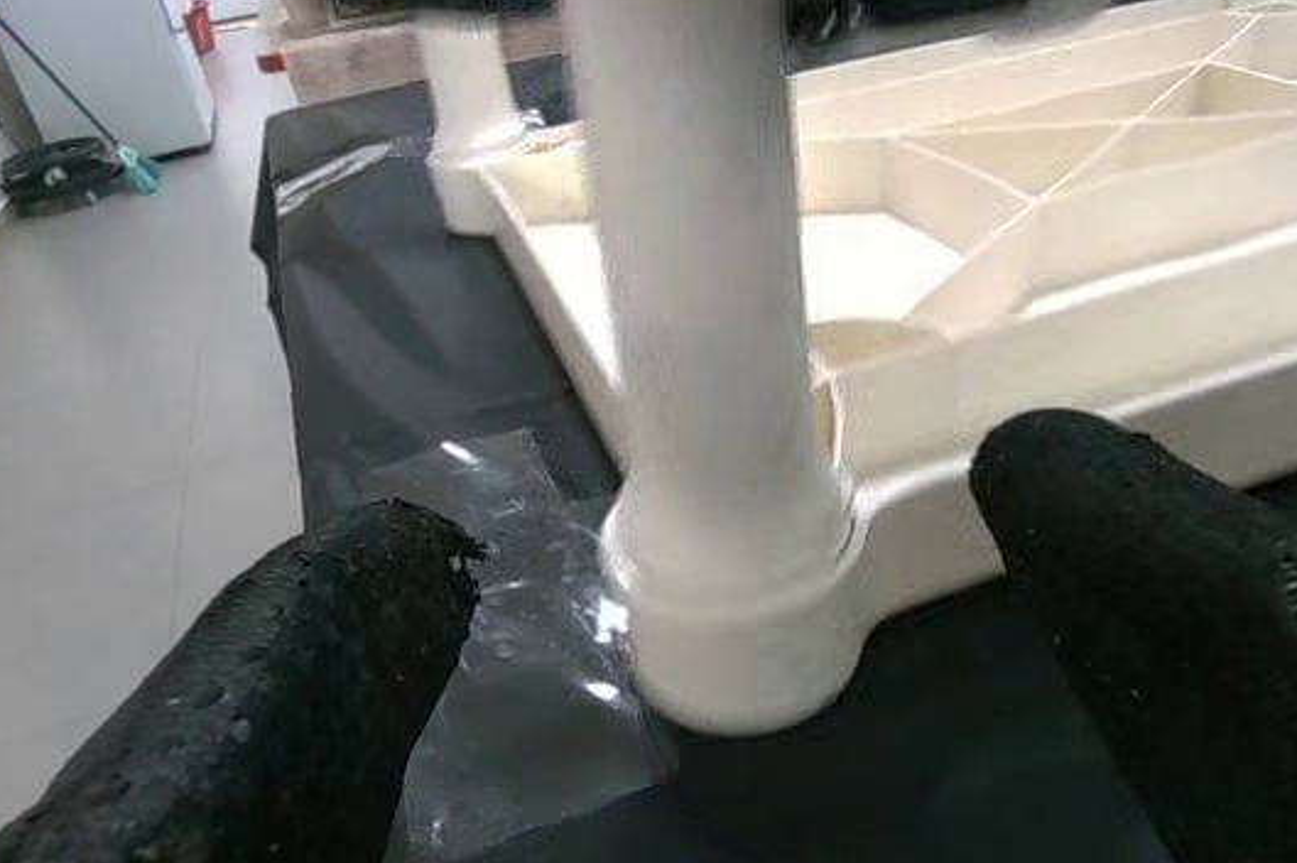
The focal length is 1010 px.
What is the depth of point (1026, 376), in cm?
20.6
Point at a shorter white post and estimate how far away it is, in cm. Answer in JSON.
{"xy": [479, 126], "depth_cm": 45.9}
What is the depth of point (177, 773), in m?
0.059
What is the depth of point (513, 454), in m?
0.317
